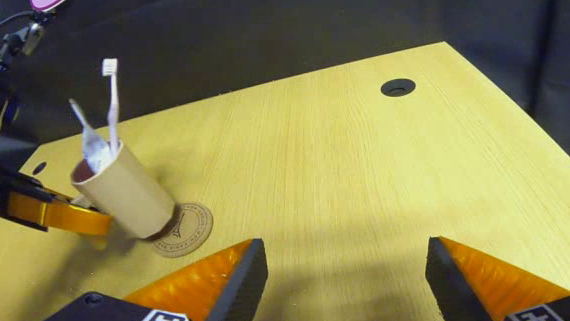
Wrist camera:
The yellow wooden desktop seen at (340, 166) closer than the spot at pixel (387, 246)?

no

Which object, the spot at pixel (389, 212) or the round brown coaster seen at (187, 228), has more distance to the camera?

the round brown coaster seen at (187, 228)

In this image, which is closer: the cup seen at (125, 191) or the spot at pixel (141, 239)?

the cup seen at (125, 191)

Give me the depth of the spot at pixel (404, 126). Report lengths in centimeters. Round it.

37 centimeters

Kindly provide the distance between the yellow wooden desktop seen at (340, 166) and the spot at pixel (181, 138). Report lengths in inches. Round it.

12 inches

